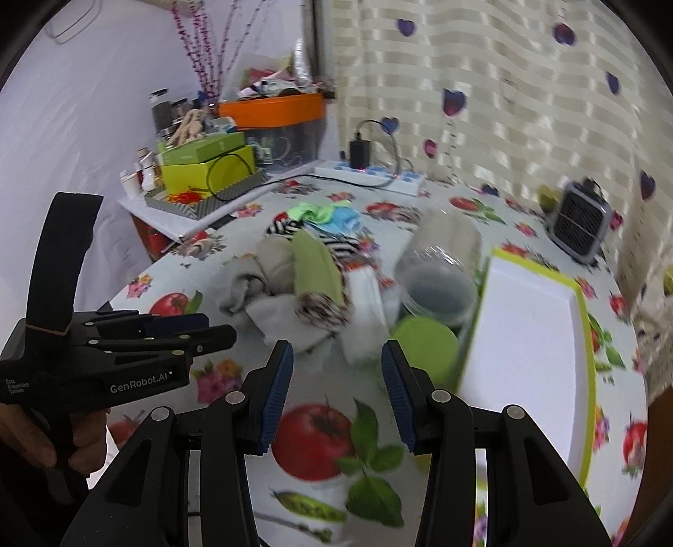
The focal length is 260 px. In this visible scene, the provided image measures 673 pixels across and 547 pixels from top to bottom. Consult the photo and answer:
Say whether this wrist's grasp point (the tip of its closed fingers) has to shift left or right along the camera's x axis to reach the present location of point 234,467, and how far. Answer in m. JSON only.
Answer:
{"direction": "left", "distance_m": 0.026}

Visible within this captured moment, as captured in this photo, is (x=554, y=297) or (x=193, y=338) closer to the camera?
(x=193, y=338)

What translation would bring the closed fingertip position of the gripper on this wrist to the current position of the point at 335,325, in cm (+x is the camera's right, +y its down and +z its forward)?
(0.0, 0.1, 9.6)

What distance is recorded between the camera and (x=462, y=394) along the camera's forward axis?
191mm

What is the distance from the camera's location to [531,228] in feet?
1.35

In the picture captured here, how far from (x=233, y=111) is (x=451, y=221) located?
634 mm

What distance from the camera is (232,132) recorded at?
57.7cm

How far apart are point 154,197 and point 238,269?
61.6 centimetres

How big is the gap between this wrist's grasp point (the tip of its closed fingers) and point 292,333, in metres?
0.10

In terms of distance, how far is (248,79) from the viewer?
526 mm

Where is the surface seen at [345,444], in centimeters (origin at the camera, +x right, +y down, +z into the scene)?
(0.8, 12.5, 17.2)

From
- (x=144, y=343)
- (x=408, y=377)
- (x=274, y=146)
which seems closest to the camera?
(x=408, y=377)

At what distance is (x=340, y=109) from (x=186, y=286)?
59.1 centimetres

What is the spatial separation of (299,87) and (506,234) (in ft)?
2.07

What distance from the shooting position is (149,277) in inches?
13.39

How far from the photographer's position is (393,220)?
0.42 m

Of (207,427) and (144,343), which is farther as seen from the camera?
(144,343)

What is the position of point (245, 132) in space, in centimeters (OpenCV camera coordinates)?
(-25.0, -41.8, 60.3)

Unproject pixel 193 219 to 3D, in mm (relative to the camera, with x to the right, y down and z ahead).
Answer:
(-299, -133, 478)

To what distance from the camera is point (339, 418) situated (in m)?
0.19

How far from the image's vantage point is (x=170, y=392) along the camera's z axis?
200 millimetres

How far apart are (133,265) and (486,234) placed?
1295 millimetres

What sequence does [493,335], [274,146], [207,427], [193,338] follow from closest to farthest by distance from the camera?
[207,427] → [193,338] → [493,335] → [274,146]

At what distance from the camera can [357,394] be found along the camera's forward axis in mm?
204

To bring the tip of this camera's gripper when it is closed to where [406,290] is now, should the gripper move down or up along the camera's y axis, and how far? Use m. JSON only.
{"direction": "up", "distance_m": 0.029}

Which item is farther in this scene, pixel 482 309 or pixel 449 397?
pixel 482 309

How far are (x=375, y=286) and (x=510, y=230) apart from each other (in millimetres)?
340
